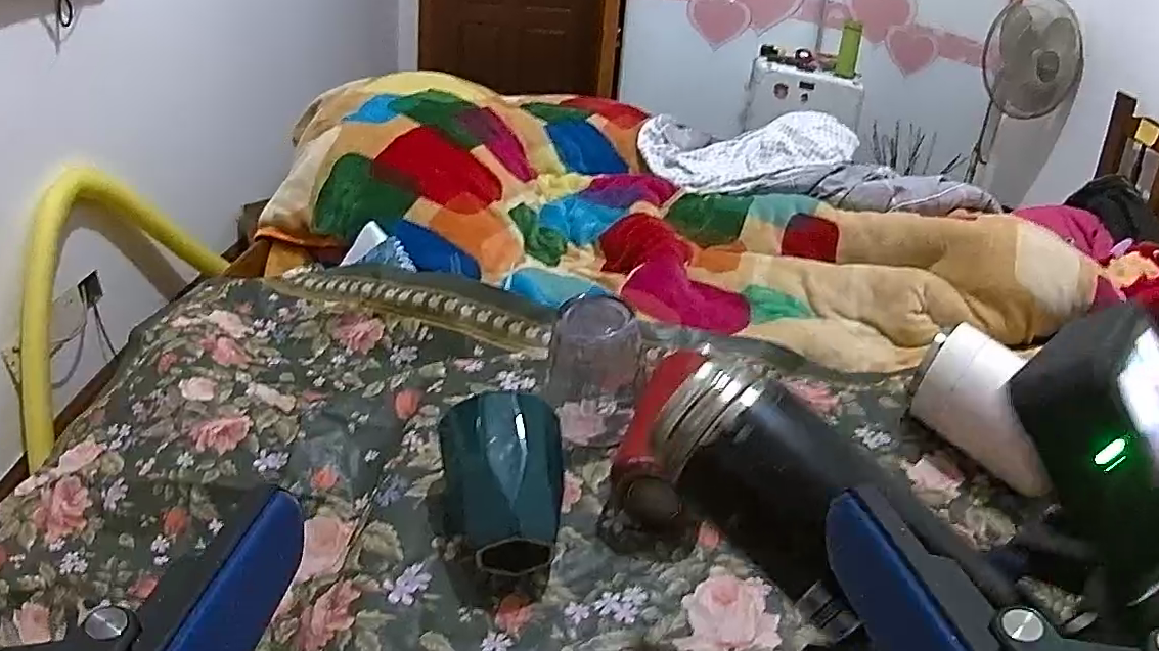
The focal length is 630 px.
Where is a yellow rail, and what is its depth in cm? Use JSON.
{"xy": [39, 301], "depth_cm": 87.0}
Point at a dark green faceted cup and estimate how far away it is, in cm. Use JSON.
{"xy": [505, 487], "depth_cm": 31.5}
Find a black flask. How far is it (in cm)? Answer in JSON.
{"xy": [759, 462], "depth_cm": 20.2}
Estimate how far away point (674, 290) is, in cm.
72.1
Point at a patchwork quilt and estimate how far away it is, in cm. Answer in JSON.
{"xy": [565, 206], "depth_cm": 95.3}
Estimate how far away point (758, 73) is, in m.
1.80
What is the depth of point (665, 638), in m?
0.30
